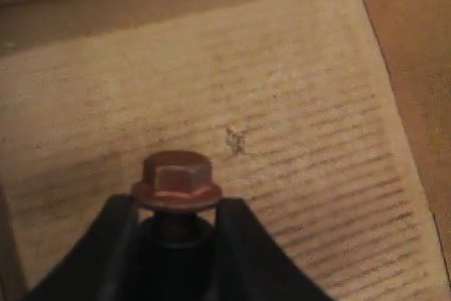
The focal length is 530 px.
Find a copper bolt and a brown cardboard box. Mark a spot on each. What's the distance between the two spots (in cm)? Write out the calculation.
Copper bolt: pixel (176, 185), depth ≈ 10.8 cm
Brown cardboard box: pixel (310, 17), depth ≈ 18.3 cm
Gap across the image ≈ 6.5 cm
Depth gap = 18.3 - 10.8 = 7.5 cm
Total distance = sqrt(gap across the image^2 + depth gap^2) = sqrt(6.5^2 + 7.5^2) = 9.9 cm
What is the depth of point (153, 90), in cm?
16.3
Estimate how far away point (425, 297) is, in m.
0.178
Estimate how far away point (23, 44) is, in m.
0.154
